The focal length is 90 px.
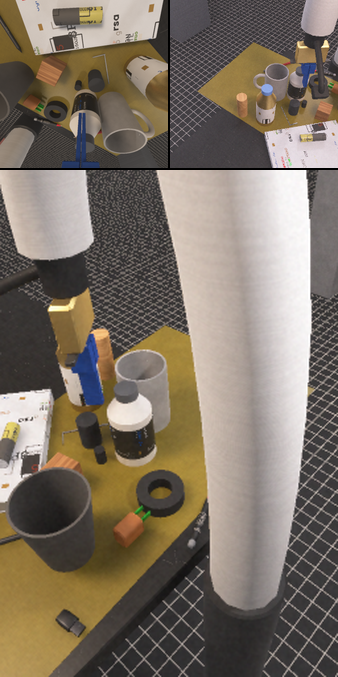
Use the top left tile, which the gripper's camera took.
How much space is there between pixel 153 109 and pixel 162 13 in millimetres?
223

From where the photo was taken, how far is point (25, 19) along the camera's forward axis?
14.7 cm

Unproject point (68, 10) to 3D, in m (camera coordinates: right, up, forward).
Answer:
(-0.022, 0.102, 0.125)

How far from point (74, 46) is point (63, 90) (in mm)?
119

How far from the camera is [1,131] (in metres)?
1.471

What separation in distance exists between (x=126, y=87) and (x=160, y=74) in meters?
0.115

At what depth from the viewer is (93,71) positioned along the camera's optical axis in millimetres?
198

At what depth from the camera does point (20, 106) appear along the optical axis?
27.0 cm

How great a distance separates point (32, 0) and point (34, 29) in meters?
0.038

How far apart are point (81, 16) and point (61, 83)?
0.148m

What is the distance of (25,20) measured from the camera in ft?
0.483

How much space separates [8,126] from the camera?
1.398m

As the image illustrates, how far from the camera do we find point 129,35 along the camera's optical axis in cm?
15.5

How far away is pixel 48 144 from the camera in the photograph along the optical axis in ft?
5.270

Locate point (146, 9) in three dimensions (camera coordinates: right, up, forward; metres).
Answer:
(0.094, 0.112, 0.137)

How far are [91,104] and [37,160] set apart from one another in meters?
2.438

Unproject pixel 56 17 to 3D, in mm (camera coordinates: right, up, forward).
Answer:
(-38, 95, 127)

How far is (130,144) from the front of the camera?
18.6cm
